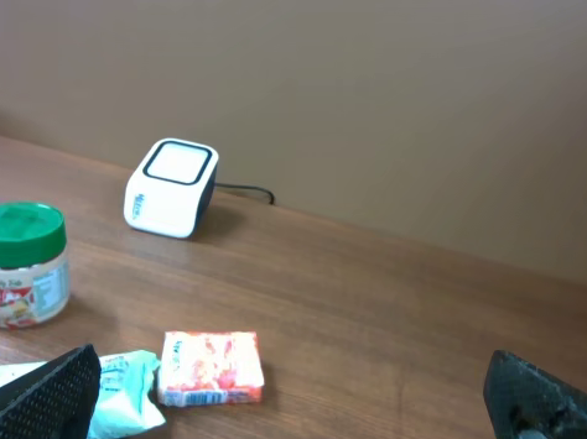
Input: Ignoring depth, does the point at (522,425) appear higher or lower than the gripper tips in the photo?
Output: lower
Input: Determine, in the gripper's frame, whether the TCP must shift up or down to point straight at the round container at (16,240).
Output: down
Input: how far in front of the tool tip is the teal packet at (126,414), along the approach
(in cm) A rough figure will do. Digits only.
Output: 9
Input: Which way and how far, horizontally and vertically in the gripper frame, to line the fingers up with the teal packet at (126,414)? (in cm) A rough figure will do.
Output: 10 left, 13 down
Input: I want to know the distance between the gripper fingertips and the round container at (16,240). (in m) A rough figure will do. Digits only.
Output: 0.28
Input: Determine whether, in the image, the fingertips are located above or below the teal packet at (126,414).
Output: above
